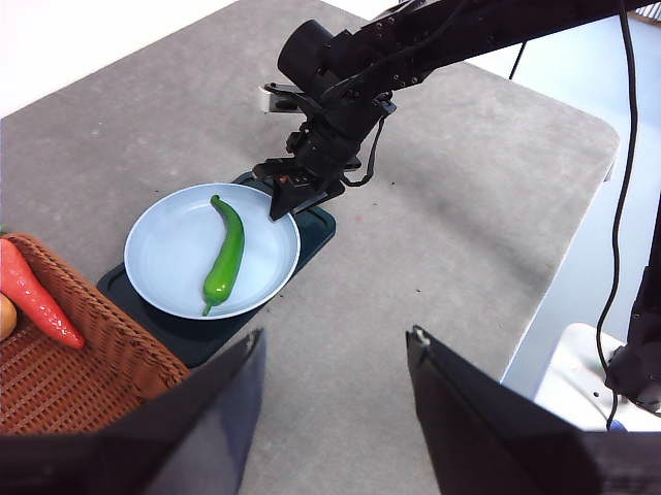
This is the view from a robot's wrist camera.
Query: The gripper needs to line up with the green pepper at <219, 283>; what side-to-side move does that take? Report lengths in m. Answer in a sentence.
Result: The left-right offset of the green pepper at <219, 283> with respect to the end effector is 0.133 metres left.
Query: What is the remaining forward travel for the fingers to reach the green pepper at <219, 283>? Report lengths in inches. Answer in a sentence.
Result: Only counting the approach direction, the green pepper at <219, 283> is forward of the fingertip plane by 14.3 inches.
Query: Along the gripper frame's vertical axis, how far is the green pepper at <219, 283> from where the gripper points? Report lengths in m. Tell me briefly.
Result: You'd move 0.148 metres down.
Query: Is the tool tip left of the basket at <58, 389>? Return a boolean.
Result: False
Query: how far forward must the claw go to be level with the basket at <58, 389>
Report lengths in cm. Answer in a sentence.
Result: In the gripper's forward direction, the gap from the tips to the basket at <58, 389> measures 26.5 centimetres.
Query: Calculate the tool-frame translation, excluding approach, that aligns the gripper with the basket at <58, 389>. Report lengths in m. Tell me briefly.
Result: Go 0.271 metres left and 0.217 metres down.
